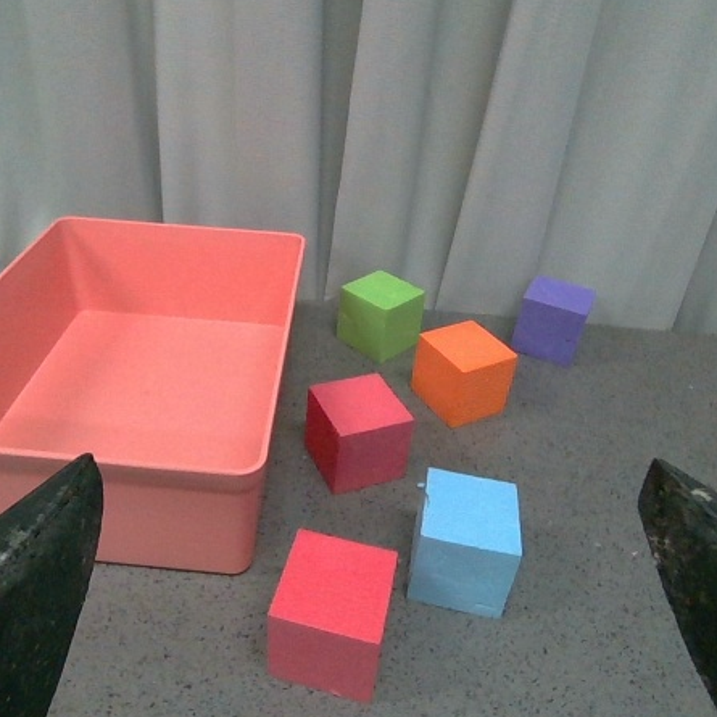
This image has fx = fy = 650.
| the red cube located at (360, 426) camera distance (mm) | 459 |
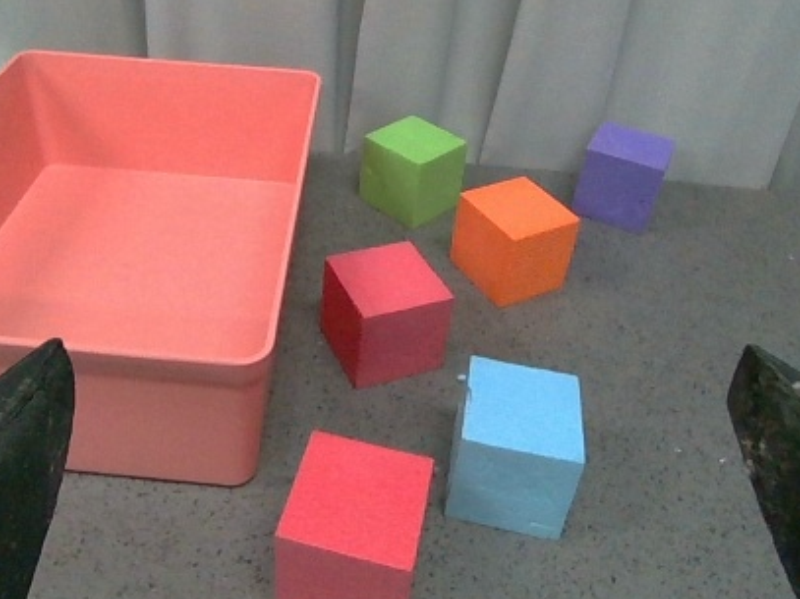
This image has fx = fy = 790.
| the red cube located at (388, 303) camera distance (mm) | 461 |
